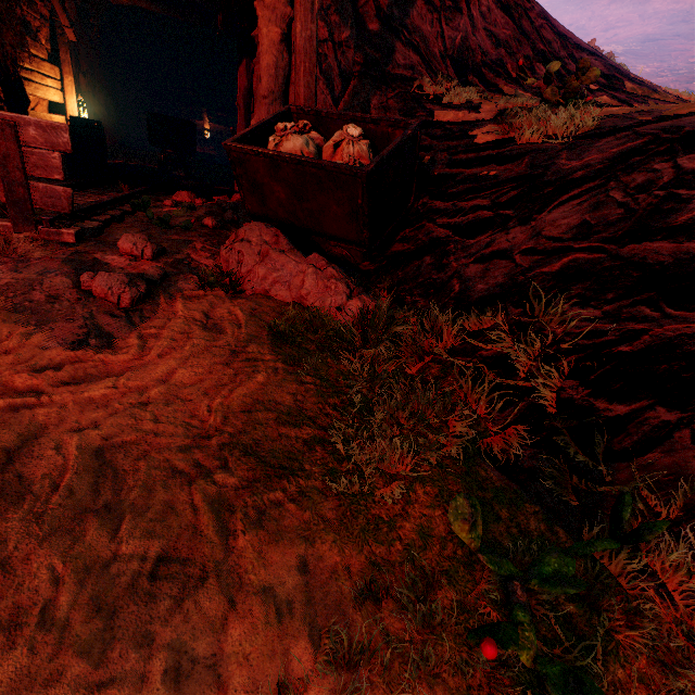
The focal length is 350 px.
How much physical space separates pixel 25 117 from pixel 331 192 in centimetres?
227

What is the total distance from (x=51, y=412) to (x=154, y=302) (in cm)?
119

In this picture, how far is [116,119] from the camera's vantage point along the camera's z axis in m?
12.2

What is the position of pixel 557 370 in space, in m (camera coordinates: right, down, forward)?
(1.20, 0.13, 1.98)

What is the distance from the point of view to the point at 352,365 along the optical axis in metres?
2.19

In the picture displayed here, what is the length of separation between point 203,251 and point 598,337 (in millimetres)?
3451

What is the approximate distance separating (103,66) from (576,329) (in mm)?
15987

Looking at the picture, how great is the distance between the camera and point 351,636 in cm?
117

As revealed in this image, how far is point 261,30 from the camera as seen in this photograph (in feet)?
15.1

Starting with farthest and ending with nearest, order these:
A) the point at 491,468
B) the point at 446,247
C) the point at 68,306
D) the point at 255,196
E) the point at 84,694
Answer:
the point at 255,196, the point at 446,247, the point at 68,306, the point at 491,468, the point at 84,694

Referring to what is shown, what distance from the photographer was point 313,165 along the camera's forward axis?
2781mm

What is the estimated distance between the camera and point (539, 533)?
158 centimetres

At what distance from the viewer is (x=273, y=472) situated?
1.66 meters

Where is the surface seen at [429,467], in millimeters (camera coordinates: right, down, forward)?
(422, 618, 1789)

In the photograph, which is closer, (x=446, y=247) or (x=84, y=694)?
(x=84, y=694)

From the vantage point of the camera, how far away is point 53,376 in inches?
77.5

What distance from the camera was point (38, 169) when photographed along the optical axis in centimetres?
268

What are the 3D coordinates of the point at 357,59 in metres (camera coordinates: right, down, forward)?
(0.16, -4.41, 5.32)

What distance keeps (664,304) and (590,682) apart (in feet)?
5.84

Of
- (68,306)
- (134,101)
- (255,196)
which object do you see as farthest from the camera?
(134,101)

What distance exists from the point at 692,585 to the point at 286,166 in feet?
11.1

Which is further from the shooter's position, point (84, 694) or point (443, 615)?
point (443, 615)

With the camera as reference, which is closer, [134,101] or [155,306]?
[155,306]
